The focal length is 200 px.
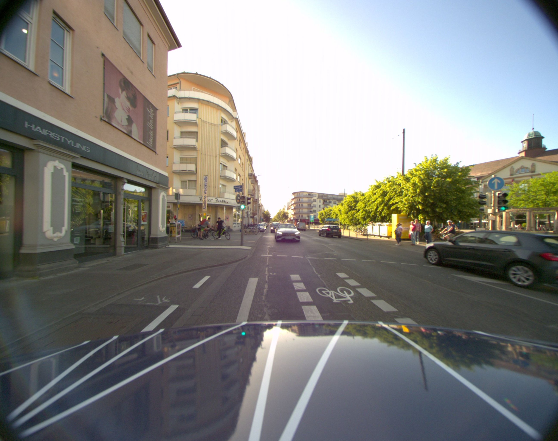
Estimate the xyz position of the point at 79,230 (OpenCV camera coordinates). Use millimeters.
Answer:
(-6276, 230, 6124)

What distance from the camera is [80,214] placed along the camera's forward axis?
612 centimetres

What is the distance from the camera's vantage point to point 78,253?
20.2 ft

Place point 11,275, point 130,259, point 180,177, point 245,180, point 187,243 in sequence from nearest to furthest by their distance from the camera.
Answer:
point 11,275, point 130,259, point 187,243, point 180,177, point 245,180

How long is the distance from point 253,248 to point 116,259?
6487 millimetres

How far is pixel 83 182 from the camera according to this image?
743 cm

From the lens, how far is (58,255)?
5119 millimetres

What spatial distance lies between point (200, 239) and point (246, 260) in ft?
25.0

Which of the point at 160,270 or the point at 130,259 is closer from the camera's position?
the point at 160,270

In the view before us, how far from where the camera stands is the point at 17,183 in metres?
4.53

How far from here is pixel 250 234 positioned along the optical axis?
74.7 feet

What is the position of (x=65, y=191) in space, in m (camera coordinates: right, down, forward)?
(-5.83, -0.83, 5.31)

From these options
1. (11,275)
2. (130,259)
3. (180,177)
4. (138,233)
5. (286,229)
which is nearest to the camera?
(11,275)

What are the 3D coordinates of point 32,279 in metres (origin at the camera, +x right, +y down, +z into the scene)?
(-5.73, 1.31, 4.53)

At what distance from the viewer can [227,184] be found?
2888 cm

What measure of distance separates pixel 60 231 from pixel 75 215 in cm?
105

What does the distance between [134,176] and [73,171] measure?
216cm

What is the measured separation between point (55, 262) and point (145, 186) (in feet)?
15.2

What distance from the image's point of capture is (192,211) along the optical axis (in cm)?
2631

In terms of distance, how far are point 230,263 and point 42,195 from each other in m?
5.28

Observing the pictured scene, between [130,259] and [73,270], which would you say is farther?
[130,259]

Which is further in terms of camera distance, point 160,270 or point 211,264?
point 211,264

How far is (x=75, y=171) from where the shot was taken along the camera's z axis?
5.93 meters
